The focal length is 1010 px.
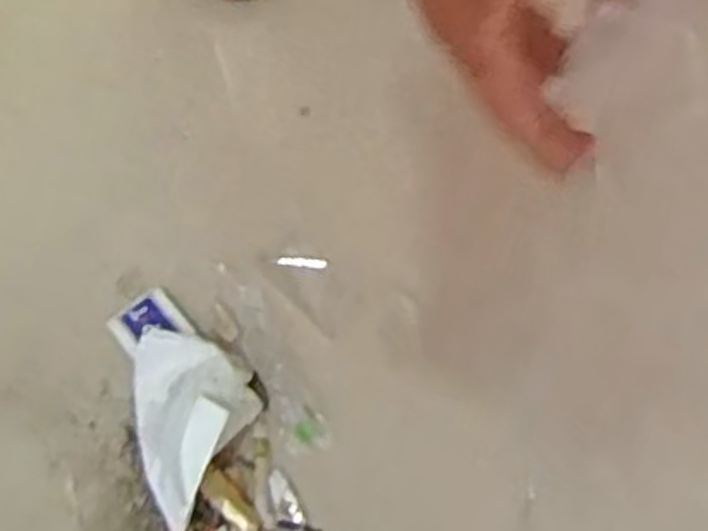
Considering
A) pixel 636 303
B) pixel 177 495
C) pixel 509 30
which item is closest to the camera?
pixel 509 30

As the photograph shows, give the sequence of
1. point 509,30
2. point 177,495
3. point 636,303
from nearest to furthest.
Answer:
point 509,30, point 177,495, point 636,303

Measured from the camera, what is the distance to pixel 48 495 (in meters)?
0.478

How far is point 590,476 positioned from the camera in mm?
477

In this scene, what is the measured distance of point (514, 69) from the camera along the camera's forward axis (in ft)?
1.133

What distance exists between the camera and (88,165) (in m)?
0.520

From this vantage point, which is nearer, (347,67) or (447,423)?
(447,423)

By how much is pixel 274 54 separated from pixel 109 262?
137 mm

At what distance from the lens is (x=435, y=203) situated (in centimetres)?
50.9

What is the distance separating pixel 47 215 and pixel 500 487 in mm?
257

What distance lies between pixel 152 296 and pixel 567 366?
0.203 meters

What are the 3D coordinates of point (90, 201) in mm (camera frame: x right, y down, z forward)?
(-131, -32, 515)

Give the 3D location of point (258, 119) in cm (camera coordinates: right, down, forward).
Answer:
(-4.9, -7.6, 52.3)

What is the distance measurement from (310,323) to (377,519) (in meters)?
0.095

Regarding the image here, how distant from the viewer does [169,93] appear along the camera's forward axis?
525 mm

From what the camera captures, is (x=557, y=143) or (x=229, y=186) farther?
(x=229, y=186)

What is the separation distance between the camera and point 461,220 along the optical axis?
0.506 metres

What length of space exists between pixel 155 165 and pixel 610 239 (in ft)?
0.760

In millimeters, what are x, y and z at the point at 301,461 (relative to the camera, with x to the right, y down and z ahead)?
(-23, 89, 474)

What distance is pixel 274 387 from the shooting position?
484mm

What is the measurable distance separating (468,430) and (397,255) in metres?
0.091

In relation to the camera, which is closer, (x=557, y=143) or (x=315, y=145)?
(x=557, y=143)

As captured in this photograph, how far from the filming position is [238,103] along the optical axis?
1.721ft
